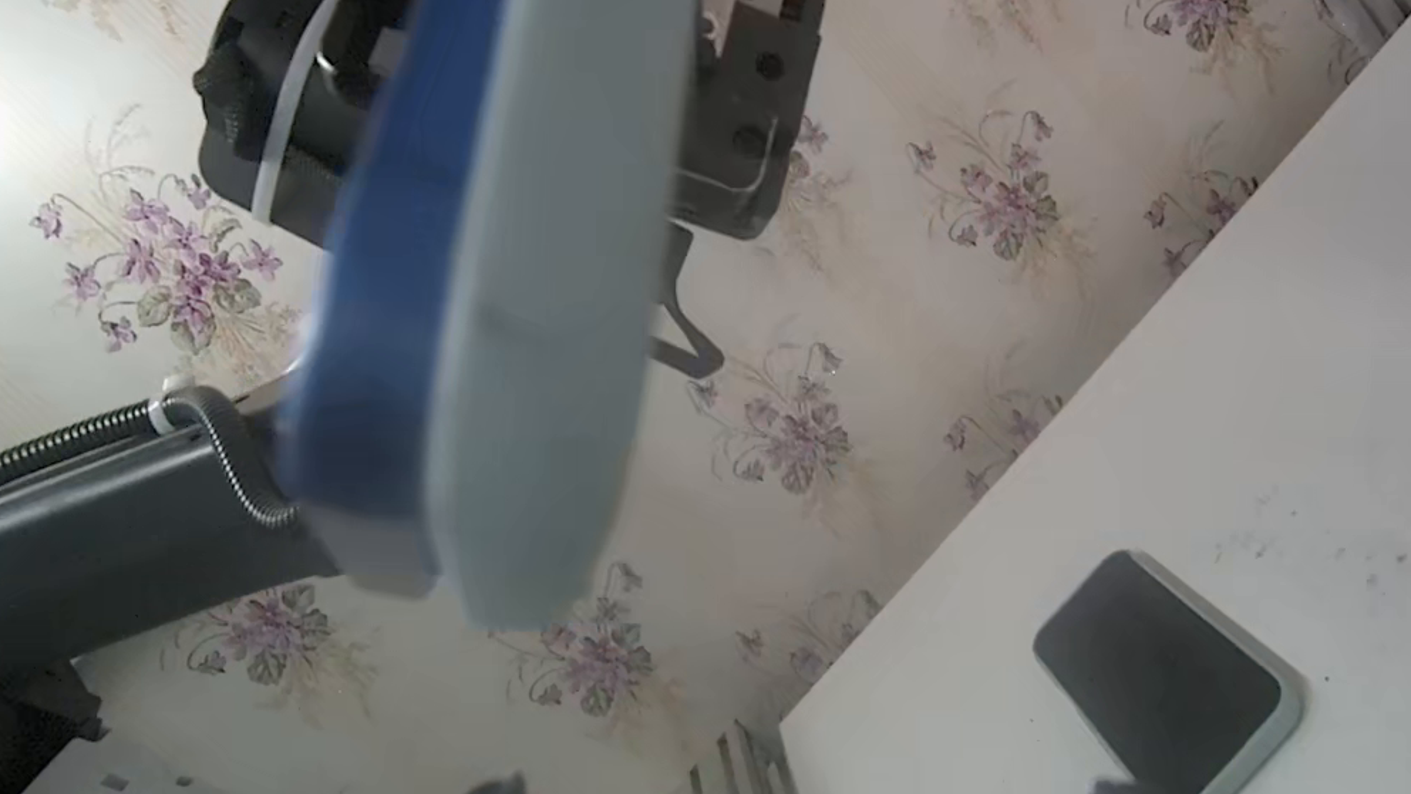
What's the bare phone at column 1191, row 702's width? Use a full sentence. The bare phone at column 1191, row 702 is roughly 3.0 inches across.
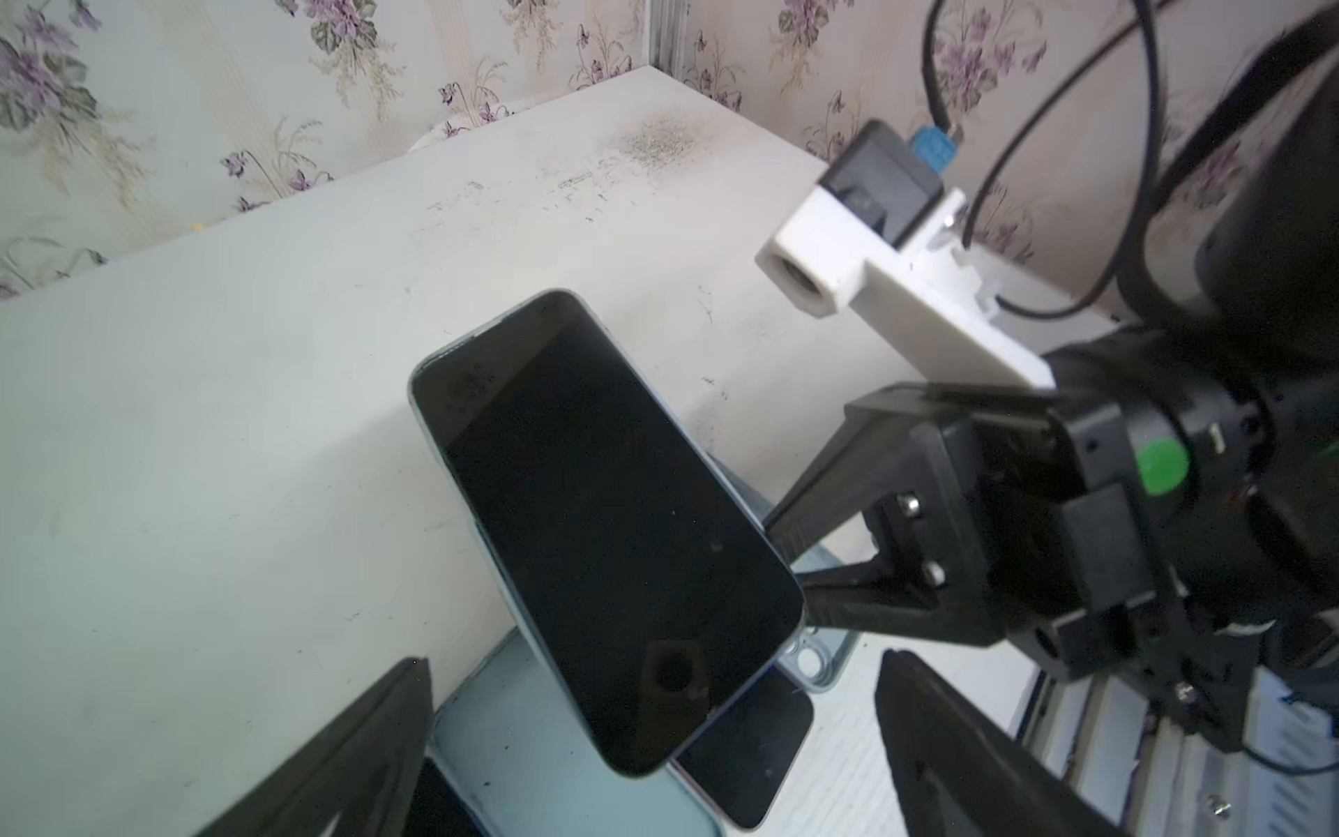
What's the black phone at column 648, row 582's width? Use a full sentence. The black phone at column 648, row 582 is roughly 2.9 inches across.
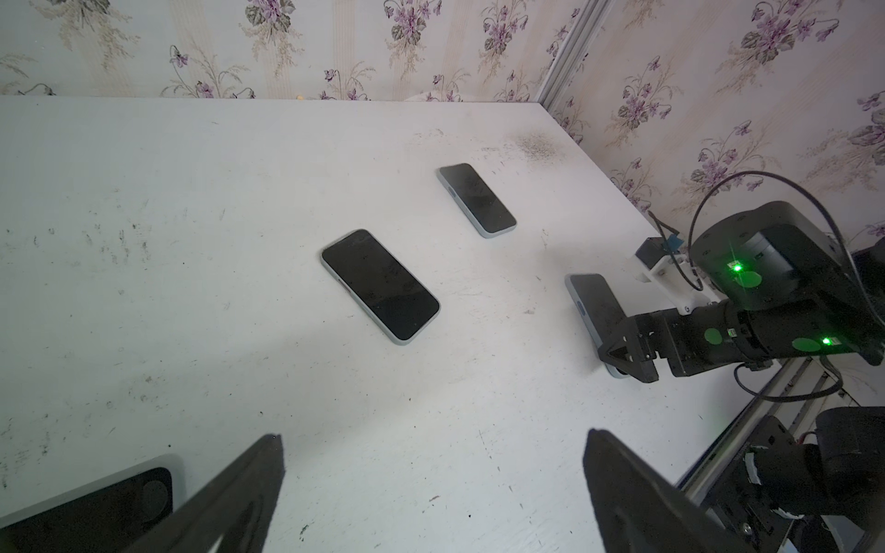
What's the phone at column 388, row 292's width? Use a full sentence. The phone at column 388, row 292 is roughly 2.9 inches across.
